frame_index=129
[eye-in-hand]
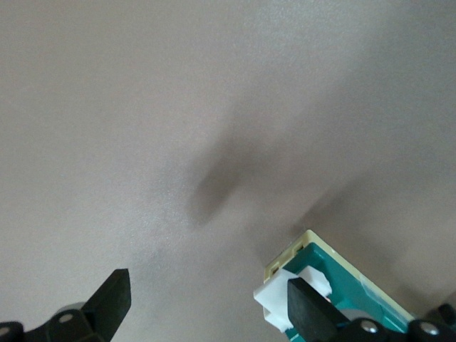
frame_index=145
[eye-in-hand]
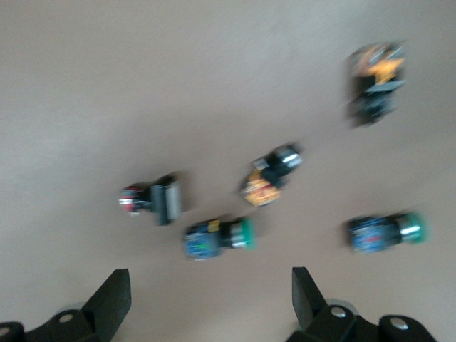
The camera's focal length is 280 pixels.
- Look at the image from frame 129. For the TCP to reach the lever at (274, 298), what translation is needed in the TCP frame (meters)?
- right by 0.04 m; down by 0.01 m; back by 0.02 m
